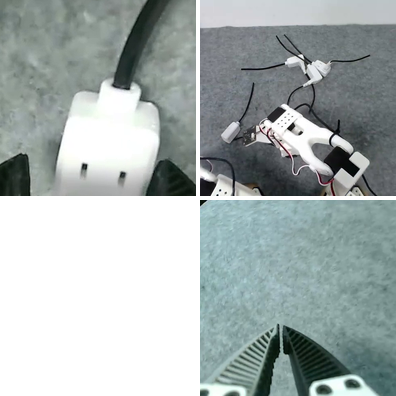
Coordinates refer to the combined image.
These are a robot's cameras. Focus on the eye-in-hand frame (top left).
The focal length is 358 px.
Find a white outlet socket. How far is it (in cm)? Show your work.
Pixel: (107, 151)
Edges: (60, 146), (153, 167)
Span in pixels = sqrt((153 - 60)**2 + (167 - 146)**2) = 95 px
Actual span ~ 3.4 cm
Distance from the camera = focal length * actual span / span in pixels = 358 * 3.4 / 95 = 12.8 cm
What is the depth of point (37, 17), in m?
0.120
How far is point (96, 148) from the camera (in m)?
0.128
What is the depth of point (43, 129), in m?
0.147
